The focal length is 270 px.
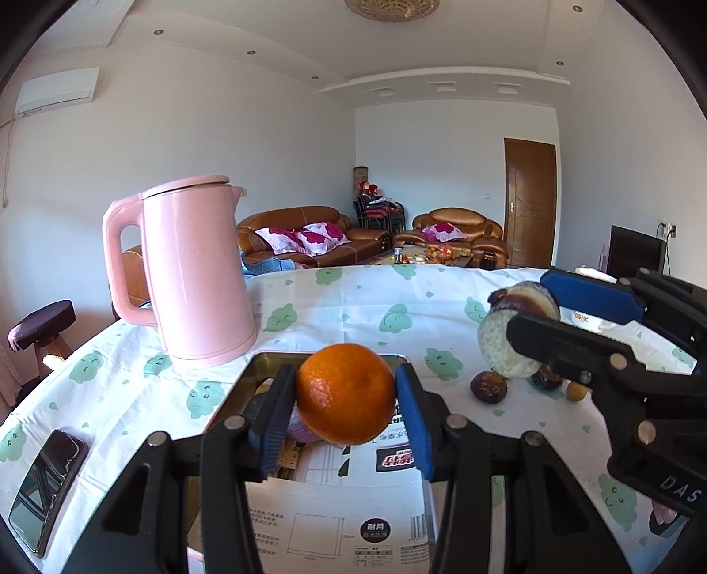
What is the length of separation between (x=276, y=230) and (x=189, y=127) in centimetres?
143.8

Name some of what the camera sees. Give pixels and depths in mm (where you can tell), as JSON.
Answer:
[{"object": "orange", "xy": [345, 394], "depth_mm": 101}, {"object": "pink kettle", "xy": [195, 269], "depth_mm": 274}, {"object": "counter", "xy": [353, 309], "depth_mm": 418}, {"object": "purplish fruit", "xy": [297, 428], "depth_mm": 178}, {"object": "phone", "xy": [47, 480]}]

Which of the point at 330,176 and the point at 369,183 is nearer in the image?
the point at 330,176

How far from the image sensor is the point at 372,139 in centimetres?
410.7

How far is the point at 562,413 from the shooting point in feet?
0.62

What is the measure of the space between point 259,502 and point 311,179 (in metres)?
3.88

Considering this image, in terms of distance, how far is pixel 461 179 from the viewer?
3650mm

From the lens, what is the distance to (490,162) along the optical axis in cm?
334.1

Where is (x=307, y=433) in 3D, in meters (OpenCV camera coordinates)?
(-0.028, 0.096, 0.179)

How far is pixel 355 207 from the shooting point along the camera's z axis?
420.7 centimetres

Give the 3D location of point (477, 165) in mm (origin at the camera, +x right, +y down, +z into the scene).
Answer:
(2045, -2130, 3458)

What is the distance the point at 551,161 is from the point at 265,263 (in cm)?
431.0

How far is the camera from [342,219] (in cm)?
374.8

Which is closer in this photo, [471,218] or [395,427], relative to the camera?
[395,427]

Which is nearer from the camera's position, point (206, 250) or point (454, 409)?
point (454, 409)

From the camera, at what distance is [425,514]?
12.9 cm

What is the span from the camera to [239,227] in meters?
2.54

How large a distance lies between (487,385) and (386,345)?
0.15 meters
